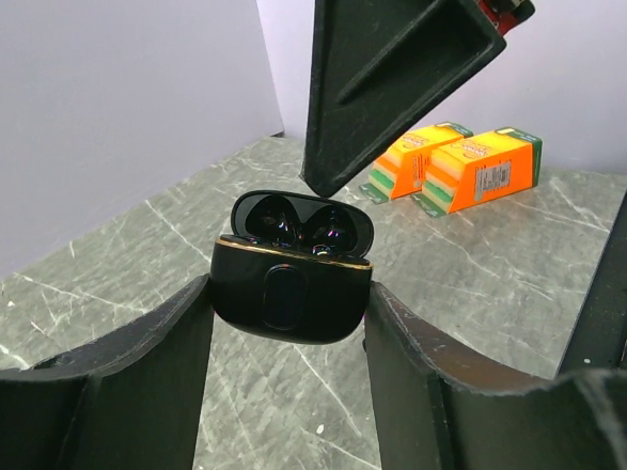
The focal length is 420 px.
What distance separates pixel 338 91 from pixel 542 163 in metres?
0.623

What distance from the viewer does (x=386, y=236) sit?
1.769 ft

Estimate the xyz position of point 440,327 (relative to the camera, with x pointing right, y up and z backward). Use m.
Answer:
(0.120, -0.088, -0.395)

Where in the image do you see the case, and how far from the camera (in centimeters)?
(290,285), 13.1 centimeters

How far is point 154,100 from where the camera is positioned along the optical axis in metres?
0.749

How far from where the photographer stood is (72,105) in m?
0.647

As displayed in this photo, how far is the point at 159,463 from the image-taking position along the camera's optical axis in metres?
0.089

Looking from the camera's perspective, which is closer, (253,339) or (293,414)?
(293,414)

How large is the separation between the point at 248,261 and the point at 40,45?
0.658 metres

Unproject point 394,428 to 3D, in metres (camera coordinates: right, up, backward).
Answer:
(0.019, -0.045, -0.097)

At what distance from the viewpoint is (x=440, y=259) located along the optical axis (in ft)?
1.579

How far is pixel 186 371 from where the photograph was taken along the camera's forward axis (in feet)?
0.356

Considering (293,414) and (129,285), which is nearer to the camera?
(293,414)

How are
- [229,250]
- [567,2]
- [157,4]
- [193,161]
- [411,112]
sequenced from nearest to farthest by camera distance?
[229,250] → [411,112] → [567,2] → [157,4] → [193,161]

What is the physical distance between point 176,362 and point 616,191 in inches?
24.03

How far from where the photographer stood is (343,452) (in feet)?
1.014

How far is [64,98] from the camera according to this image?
637 mm

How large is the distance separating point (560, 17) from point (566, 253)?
1.085 feet
